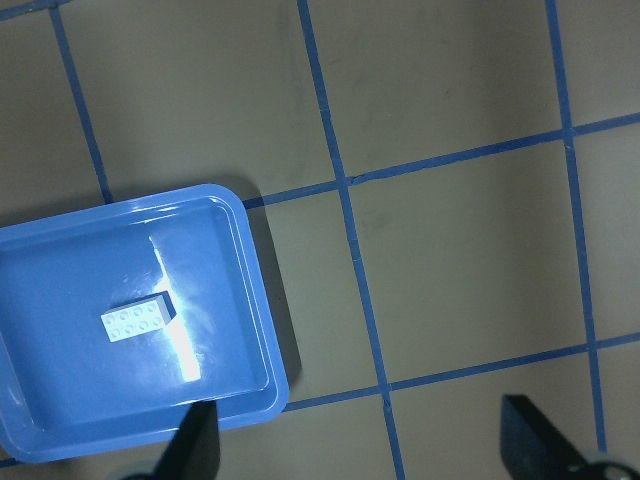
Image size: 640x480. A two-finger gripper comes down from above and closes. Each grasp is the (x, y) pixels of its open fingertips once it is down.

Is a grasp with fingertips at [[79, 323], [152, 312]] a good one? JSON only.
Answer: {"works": false, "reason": "finger_hits_object"}

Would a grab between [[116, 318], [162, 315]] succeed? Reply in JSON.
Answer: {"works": false, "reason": "too_narrow"}

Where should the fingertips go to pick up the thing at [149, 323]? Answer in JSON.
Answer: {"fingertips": [[130, 292], [147, 337]]}

